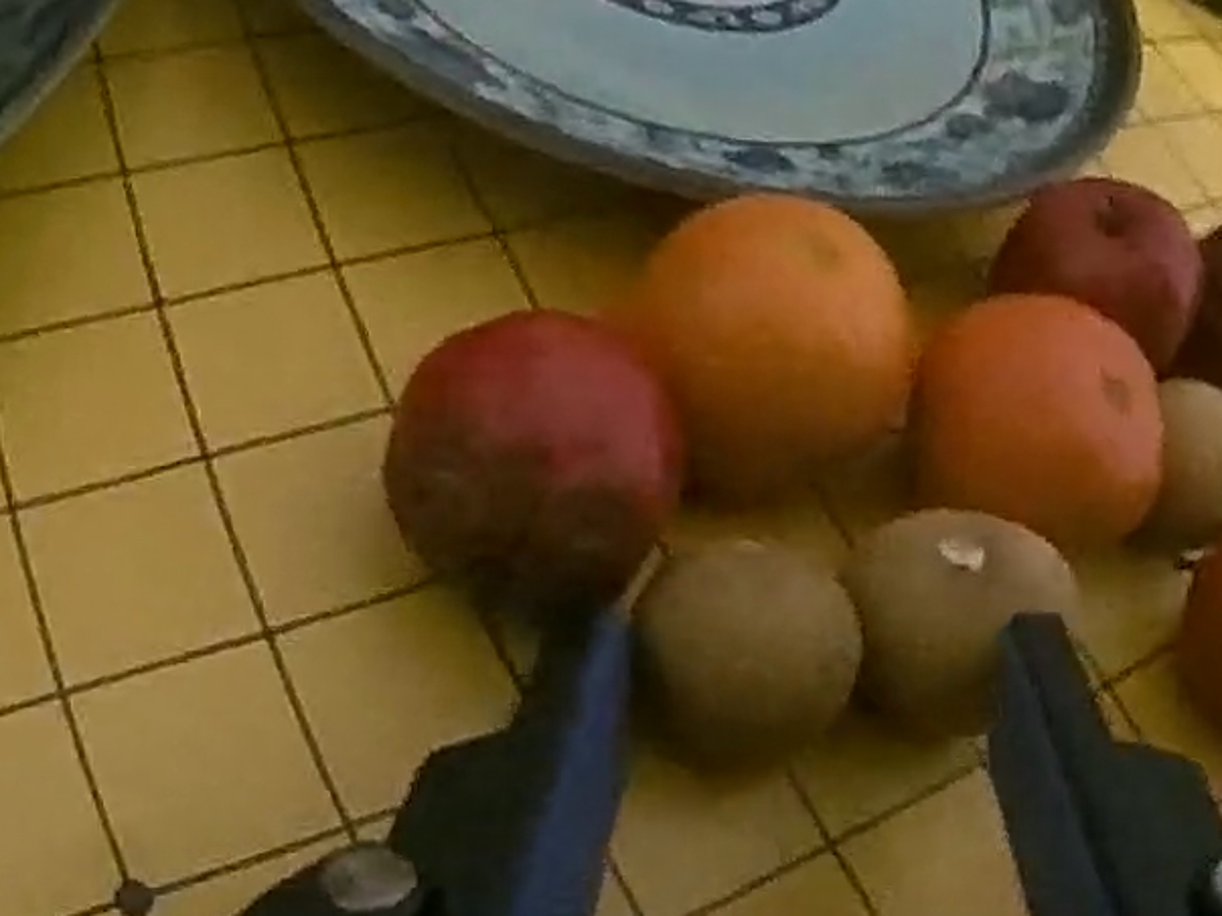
In pixel coordinates with the origin at the top-left and y increasing downward, which has the larger y value: the brown kiwis or the red apple? -> The brown kiwis
After a quarter turn clockwise of the image, which of the red apple or the brown kiwis lies closer to the left edge? -> The brown kiwis
Suppose the camera were aimed squarely at the red apple. Which way, right or left, should it pan to center the brown kiwis? -> Right
To nest the red apple onto the brown kiwis, which horizontal direction must the red apple move as the camera sees it: right or left? -> Right
